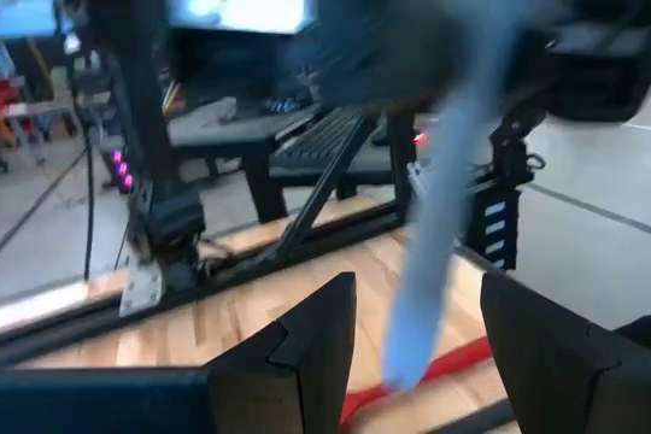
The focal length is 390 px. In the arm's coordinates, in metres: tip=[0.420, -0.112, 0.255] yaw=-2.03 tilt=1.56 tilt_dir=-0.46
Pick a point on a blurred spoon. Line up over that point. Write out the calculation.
Blurred spoon: pixel (435, 229)
Going straight down, the gripper lands at: (420, 288)
Error right in the picture ≈ 0.006 m
Error up in the picture ≈ -0.001 m
Picture right, in the arm's axes = (cos(yaw), sin(yaw)) = (cos(-2.03), sin(-2.03)) = (-0.443, -0.896)
Picture up, in the arm's axes = (-sin(yaw), cos(yaw)) = (0.896, -0.443)
Move = error right × picture right + error up × picture up = 0.006 × (-0.443, -0.896) + (-0.001) × (0.896, -0.443) = (-0.004, -0.005) m
Goal = tip + move = (0.420, -0.112) + (-0.004, -0.005) = (0.416, -0.117) m
Length of the move = √((-0.004)² + (-0.005)²) = 0.006 m
Lined up to begin with (within 0.02 m)? 0.006 < 0.02, so yes
